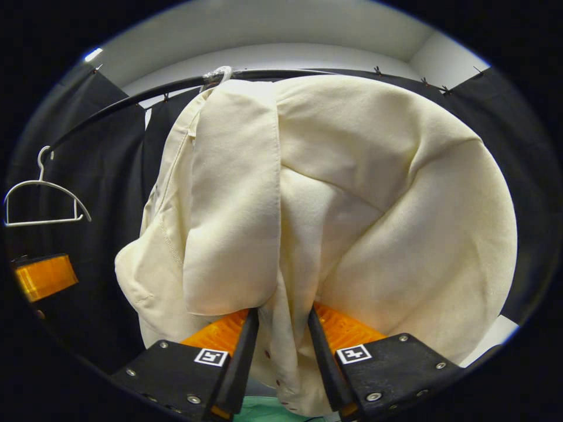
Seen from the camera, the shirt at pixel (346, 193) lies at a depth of 10 cm.
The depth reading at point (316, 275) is 10 cm.
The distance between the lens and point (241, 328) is 9 cm.
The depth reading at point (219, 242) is 9 cm.
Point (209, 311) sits 10 cm from the camera.
